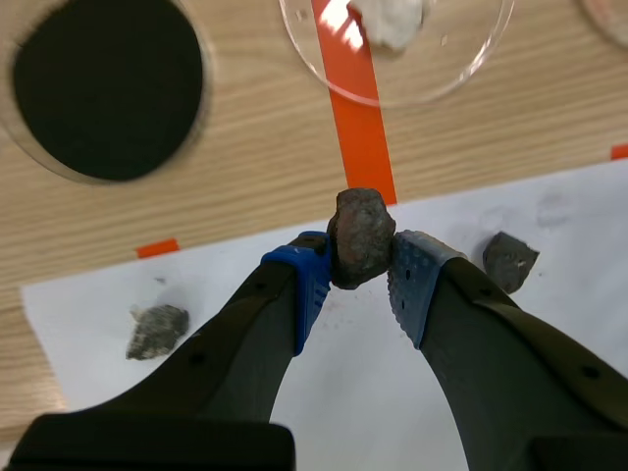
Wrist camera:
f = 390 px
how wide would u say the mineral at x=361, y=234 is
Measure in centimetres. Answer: 2.2 cm
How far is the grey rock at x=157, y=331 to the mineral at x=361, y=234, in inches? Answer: 3.9 in
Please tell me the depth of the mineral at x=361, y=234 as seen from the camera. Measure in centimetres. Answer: 13.6 cm
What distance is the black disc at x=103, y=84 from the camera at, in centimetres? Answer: 16.0 cm
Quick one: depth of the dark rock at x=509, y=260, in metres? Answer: 0.162 m
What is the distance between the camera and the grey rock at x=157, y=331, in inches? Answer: 6.6 in
